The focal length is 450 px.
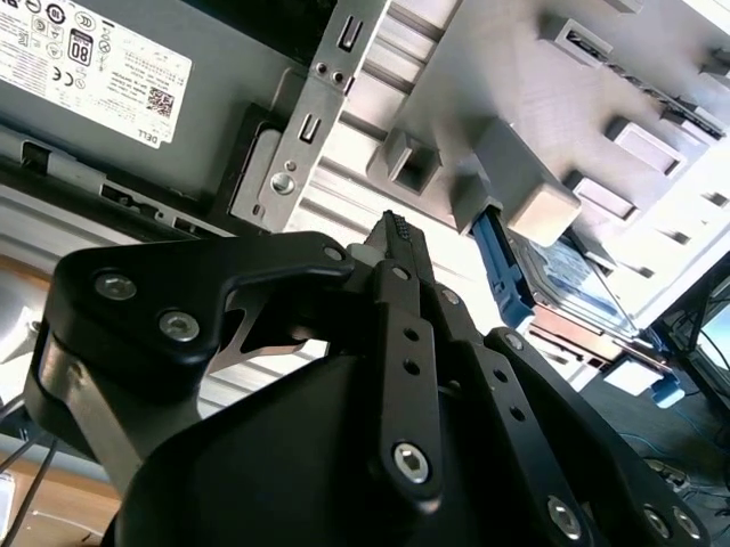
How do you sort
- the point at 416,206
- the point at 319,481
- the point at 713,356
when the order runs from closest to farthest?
1. the point at 319,481
2. the point at 416,206
3. the point at 713,356

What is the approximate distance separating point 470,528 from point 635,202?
365 millimetres

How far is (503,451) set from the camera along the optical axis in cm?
7.4

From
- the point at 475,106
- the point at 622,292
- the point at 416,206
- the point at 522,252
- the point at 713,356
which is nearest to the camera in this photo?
the point at 522,252

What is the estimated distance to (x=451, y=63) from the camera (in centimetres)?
31.3

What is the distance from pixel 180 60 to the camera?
0.18m

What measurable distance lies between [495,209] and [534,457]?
10.76 inches

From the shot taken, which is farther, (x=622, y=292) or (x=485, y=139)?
(x=622, y=292)

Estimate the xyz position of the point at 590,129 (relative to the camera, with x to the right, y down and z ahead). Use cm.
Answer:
(16.7, -10.4, 33.0)

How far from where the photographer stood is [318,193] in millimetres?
374

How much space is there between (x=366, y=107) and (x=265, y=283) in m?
0.27

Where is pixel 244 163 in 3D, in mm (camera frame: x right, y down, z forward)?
(-50, -45, 188)

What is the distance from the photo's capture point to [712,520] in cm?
197.9

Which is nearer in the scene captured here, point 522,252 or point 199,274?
point 199,274

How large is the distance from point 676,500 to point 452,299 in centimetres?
6.3

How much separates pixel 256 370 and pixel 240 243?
40.5 centimetres

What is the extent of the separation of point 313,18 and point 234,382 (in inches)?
14.32

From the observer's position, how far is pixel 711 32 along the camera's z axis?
29.6 centimetres

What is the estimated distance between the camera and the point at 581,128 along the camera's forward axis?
13.00 inches

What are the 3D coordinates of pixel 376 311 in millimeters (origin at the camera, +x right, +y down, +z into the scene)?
(3, 9, 98)

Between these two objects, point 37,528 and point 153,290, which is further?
point 37,528

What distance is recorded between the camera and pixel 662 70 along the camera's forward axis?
30.7 cm

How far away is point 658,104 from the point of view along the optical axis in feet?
1.05
